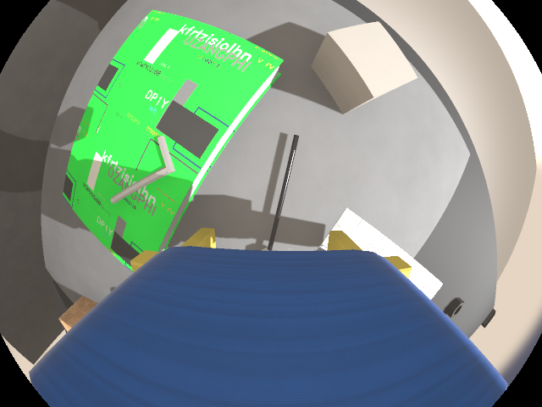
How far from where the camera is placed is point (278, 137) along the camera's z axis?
0.399ft

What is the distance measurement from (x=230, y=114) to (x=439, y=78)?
5.636ft

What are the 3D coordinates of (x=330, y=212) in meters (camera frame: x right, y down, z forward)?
(0.044, 0.007, 0.134)

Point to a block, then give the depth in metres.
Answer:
(361, 64), 0.071 metres

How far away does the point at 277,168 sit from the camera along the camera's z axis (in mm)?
126

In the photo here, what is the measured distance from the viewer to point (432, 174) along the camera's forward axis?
0.420 ft

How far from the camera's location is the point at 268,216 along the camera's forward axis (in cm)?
13.4

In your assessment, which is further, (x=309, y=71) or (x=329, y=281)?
(x=309, y=71)

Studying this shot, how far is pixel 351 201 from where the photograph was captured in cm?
13.3

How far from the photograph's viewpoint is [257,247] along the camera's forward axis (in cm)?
13.9

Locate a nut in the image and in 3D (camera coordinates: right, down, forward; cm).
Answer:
(453,307), at (30.3, 17.2, 16.7)

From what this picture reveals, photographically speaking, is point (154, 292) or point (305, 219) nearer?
point (154, 292)

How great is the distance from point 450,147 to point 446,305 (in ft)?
0.842

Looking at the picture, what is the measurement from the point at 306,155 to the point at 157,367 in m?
0.129

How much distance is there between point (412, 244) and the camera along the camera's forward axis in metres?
0.144

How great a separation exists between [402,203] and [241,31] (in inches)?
7.65

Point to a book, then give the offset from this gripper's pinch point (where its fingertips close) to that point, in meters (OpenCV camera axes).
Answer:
(173, 102), offset (-0.062, -0.091, -0.036)

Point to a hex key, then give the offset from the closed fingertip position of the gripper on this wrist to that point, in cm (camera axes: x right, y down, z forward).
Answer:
[152, 177], offset (-7.5, -4.4, -3.0)

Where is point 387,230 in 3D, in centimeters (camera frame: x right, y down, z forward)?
(10.1, 2.3, 13.9)

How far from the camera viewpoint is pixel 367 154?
125mm
